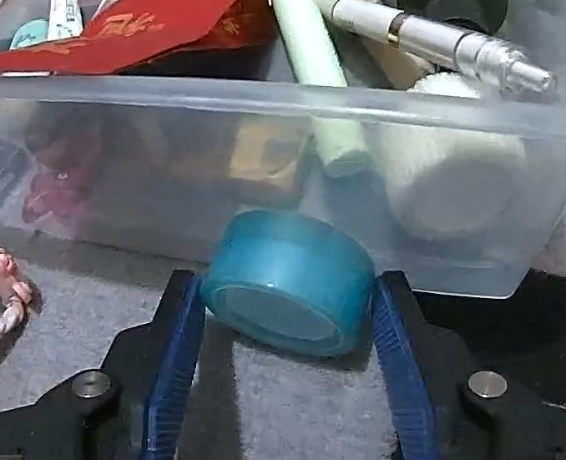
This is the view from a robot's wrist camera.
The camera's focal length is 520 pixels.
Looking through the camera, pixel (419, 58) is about 0.144 m away.
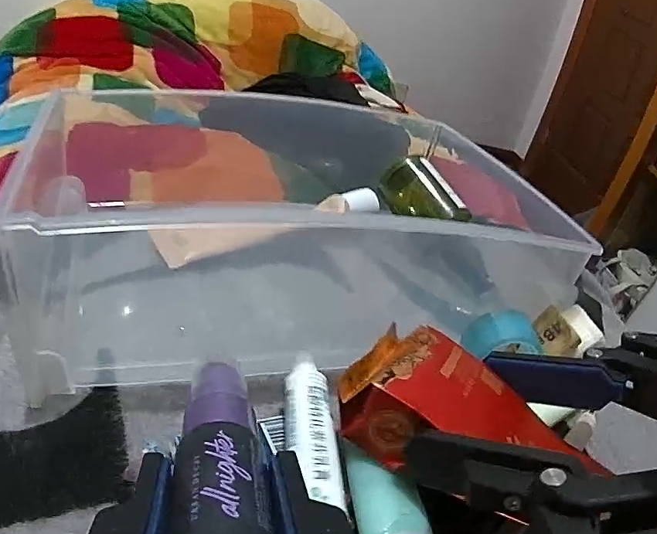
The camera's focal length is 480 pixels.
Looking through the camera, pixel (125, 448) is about 0.139 m away.
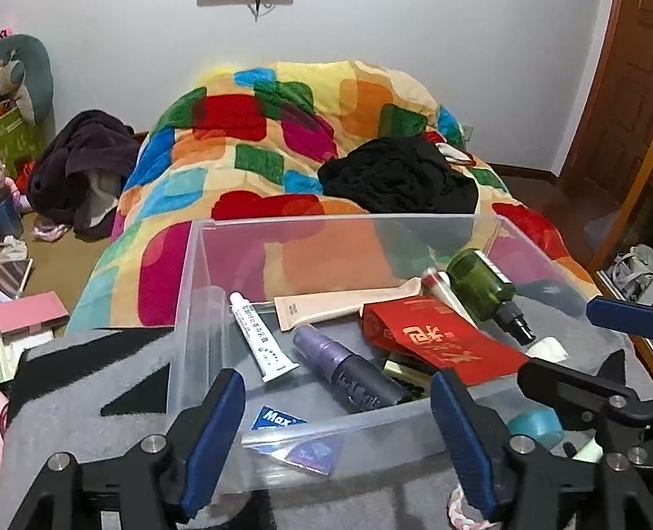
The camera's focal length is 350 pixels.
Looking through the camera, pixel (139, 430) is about 0.164 m away.
